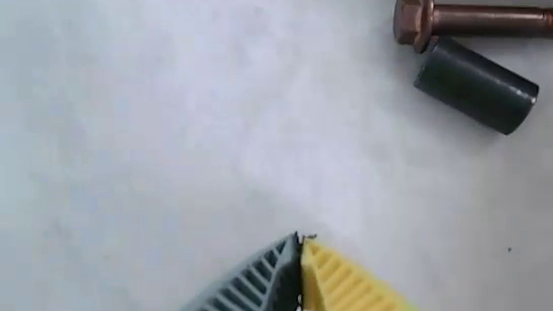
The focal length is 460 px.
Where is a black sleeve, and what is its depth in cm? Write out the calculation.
Pixel: (477, 85)
Edge pixels: (425, 59), (528, 114)
Span in pixels = √((528 − 425)² + (114 − 59)²) = 117 px
Real span ≈ 3.5 cm
Distance from the camera = focal length × real span ÷ span in pixels = 460 × 3.5 ÷ 117 = 13.8 cm
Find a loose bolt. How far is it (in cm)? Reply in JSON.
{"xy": [508, 20], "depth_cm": 14.7}
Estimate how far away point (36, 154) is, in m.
0.158
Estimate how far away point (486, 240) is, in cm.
14.9
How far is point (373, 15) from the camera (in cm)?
16.1
